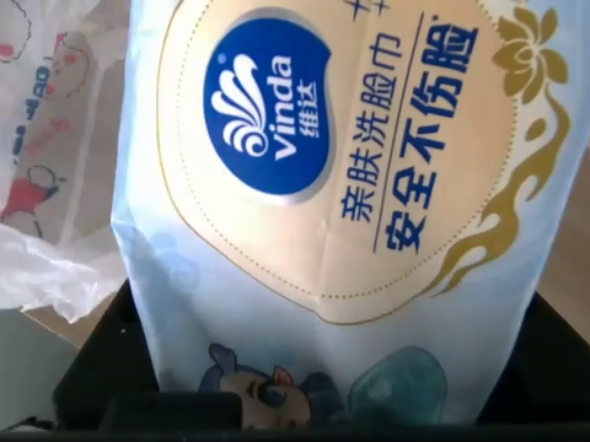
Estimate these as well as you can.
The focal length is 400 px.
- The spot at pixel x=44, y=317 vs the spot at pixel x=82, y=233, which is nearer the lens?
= spot at pixel x=82, y=233
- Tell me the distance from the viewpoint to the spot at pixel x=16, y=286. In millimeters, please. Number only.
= 262
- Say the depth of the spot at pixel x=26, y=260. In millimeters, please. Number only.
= 265
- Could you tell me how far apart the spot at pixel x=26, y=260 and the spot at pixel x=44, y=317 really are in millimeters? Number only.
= 114
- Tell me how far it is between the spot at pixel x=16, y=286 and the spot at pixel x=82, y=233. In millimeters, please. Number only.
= 54
